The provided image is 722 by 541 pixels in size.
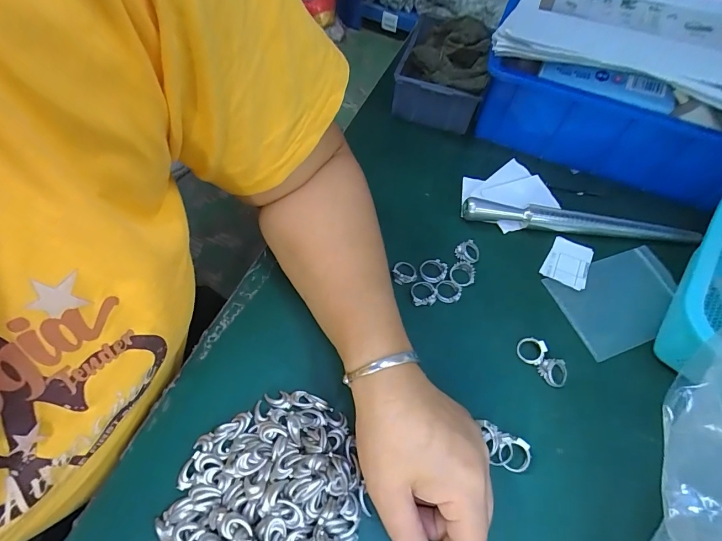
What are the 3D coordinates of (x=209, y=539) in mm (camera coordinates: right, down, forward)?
(-89, 157, 213)

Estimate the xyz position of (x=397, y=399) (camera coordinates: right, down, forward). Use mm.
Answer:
(21, 74, 209)

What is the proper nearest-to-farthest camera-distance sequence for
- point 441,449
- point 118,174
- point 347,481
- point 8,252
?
point 8,252 < point 118,174 < point 441,449 < point 347,481

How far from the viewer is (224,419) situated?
0.840 ft

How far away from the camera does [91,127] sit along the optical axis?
14.2 cm

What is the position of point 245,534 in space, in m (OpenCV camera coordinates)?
(-0.067, 0.153, 0.212)

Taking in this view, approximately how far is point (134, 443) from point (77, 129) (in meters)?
0.20

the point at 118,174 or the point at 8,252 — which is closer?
the point at 8,252

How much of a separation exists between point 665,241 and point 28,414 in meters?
0.50

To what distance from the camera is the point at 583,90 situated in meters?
0.34

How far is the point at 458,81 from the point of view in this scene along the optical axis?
389 millimetres

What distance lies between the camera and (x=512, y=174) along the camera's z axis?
38.2cm

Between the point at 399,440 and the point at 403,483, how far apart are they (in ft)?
0.08

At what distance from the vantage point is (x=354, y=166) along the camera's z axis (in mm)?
304

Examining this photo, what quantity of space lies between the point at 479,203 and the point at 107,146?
298mm

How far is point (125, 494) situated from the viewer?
0.748 feet

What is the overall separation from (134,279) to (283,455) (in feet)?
0.46

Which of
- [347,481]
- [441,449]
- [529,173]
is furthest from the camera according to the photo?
[529,173]

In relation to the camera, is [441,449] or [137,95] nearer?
[137,95]

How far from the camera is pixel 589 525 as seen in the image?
9.56 inches

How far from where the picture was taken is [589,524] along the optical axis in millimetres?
243

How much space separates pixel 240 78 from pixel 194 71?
0.03 m
